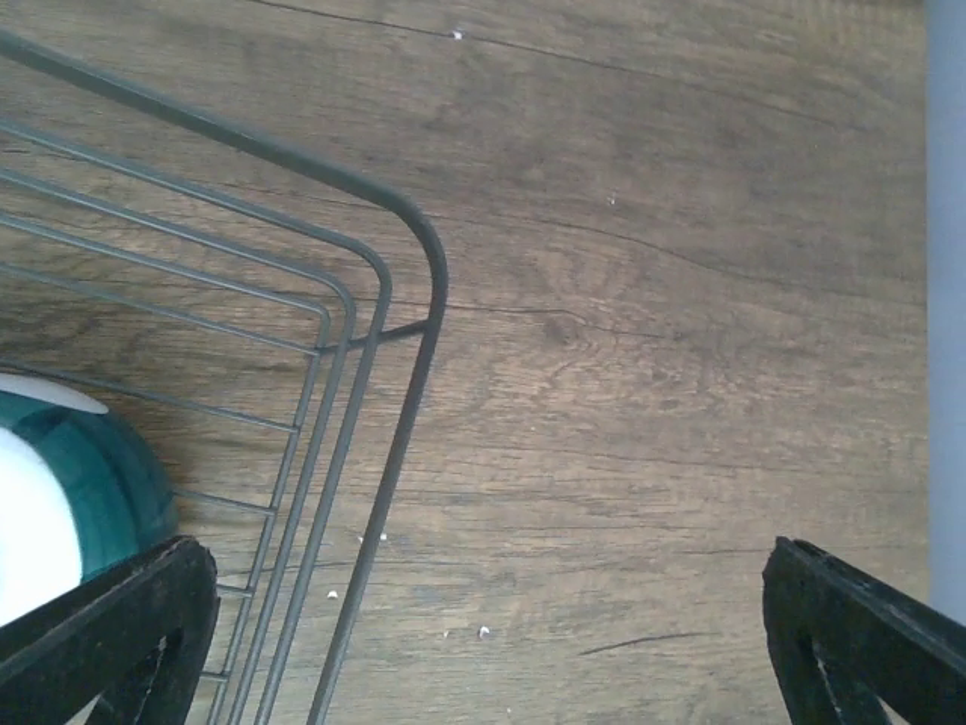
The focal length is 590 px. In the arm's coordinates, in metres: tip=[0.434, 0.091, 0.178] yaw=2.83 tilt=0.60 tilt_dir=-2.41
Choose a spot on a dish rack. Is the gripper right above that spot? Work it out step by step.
Dish rack: pixel (343, 336)
Spot straight below the gripper: (364, 471)
Gap right in the image ≈ -0.010 m
Gap up in the image ≈ 0.056 m
Image right, in the arm's axes = (cos(yaw), sin(yaw)) = (cos(2.83), sin(2.83)) = (-0.952, 0.307)
Image up, in the arm's axes = (-sin(yaw), cos(yaw)) = (-0.307, -0.952)
Move = gap right * image right + gap up * image up = -0.010 * (-0.952, 0.307) + 0.056 * (-0.307, -0.952) = (-0.008, -0.056) m
Goal = tip + move = (0.434, 0.091) + (-0.008, -0.056) = (0.426, 0.035) m
Length of the move = sqrt((-0.008)^2 + (-0.056)^2) = 0.057 m
Lined up (within 0.02 m)? 0.057 >= 0.02, so no
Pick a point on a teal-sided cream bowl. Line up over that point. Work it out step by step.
Teal-sided cream bowl: pixel (85, 490)
Spot straight below the gripper: (364, 471)
Gap right in the image ≈ -0.083 m
Gap up in the image ≈ 0.004 m
Image right, in the arm's axes = (cos(yaw), sin(yaw)) = (cos(2.83), sin(2.83)) = (-0.952, 0.307)
Image up, in the arm's axes = (-sin(yaw), cos(yaw)) = (-0.307, -0.952)
Move = gap right * image right + gap up * image up = -0.083 * (-0.952, 0.307) + 0.004 * (-0.307, -0.952) = (0.078, -0.029) m
Goal = tip + move = (0.434, 0.091) + (0.078, -0.029) = (0.512, 0.062) m
Length of the move = sqrt(0.078^2 + (-0.029)^2) = 0.083 m
Lined up to begin with (within 0.02 m)? 0.083 >= 0.02, so no
